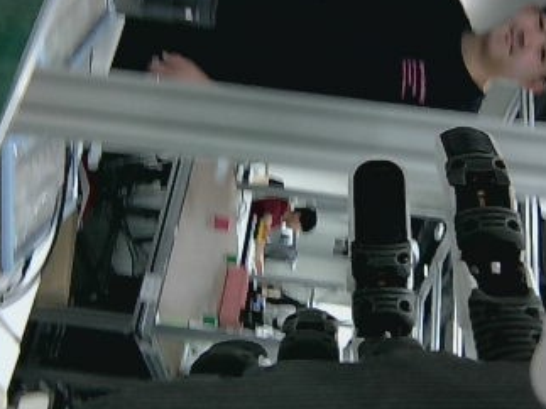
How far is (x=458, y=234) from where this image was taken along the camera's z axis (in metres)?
0.202

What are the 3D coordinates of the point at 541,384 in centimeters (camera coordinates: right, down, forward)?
(2.8, 1.9, 8.1)

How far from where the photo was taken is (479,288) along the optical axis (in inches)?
7.54

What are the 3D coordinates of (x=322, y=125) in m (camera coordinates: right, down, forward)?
(0.037, -0.059, 0.588)

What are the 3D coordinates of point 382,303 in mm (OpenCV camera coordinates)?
(32, 29, 228)

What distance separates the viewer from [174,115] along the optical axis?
600 millimetres

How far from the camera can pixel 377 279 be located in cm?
23.3

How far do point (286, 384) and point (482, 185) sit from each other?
13.0 centimetres

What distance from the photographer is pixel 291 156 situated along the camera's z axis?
0.598m

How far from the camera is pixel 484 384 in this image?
93 millimetres

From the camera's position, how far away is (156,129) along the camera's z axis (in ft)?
1.993

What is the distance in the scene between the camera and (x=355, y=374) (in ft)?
0.318

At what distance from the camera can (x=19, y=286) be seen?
3.093 feet
